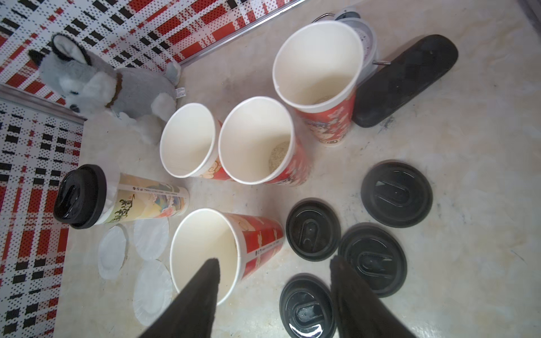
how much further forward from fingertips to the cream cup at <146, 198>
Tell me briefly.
8.2 inches.

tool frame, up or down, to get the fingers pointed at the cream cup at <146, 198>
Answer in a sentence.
Go down.

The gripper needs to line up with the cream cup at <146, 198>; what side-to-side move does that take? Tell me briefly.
8.8 inches left, approximately.

